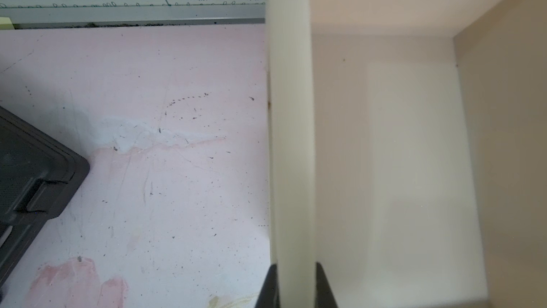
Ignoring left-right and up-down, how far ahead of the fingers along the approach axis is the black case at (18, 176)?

13.5 cm.

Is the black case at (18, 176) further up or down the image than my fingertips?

Up.

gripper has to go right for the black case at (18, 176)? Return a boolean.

False

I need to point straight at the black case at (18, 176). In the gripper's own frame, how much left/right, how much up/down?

Left: 26.9 cm, down: 4.8 cm.

